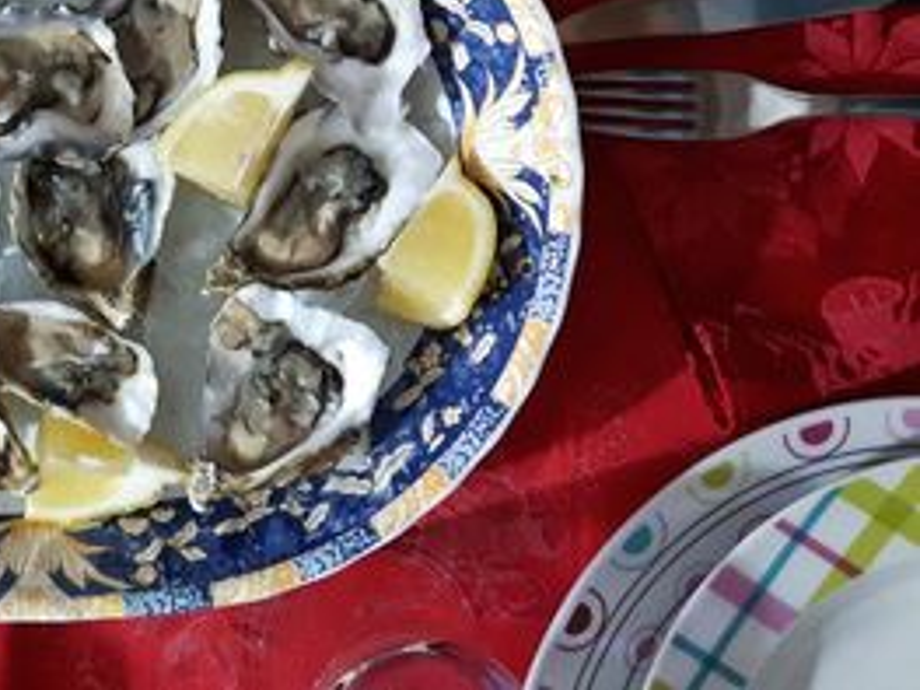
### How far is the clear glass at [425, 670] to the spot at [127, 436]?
It comes to 0.13 m.

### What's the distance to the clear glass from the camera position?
It's roughly 1.22 m from the lens.

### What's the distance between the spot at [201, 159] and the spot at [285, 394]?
Around 0.09 m.

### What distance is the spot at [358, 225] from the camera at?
I'd say 1.23 m.

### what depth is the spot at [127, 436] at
Maybe 1.22 m.

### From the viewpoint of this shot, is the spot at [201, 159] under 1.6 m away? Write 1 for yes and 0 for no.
1

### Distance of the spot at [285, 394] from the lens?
Roughly 1.23 m.

